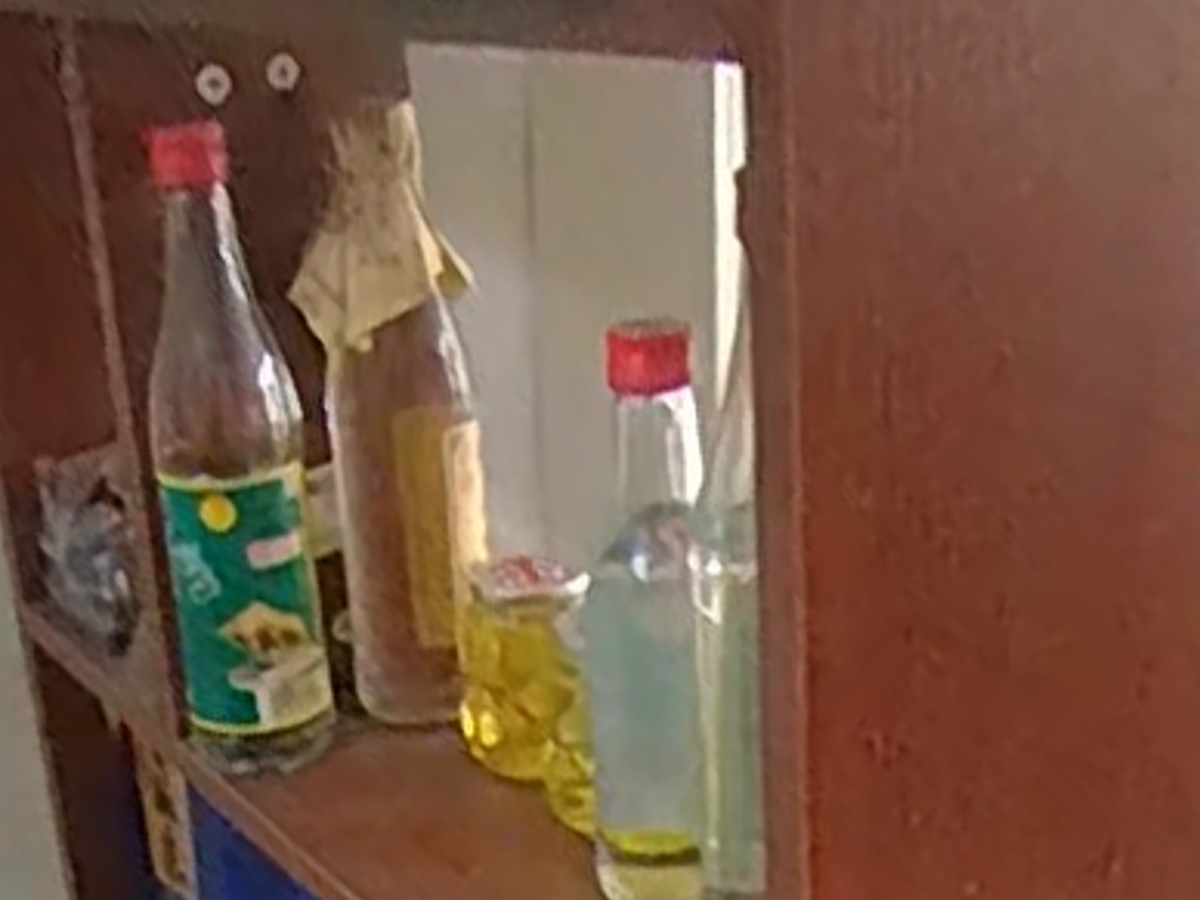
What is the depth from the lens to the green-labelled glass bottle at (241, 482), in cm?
85.3
